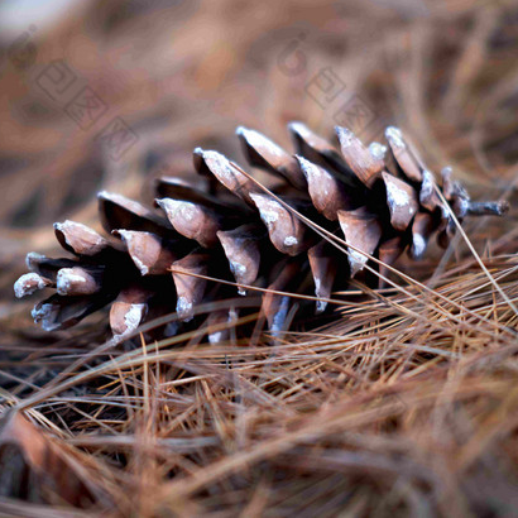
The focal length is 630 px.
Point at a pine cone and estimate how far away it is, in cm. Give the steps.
Position in the image: (250, 233)
Edges: (15, 289), (500, 202)
Size in pixels = √((500 - 15)² + (289 - 202)²) = 493 px
Actual size ≈ 12.5 cm
Depth = focal length · actual size / size in pixels = 630 · 12.5 / 493 = 16.0 cm
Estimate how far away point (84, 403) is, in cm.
16.2
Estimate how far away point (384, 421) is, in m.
0.127
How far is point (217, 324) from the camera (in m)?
0.157
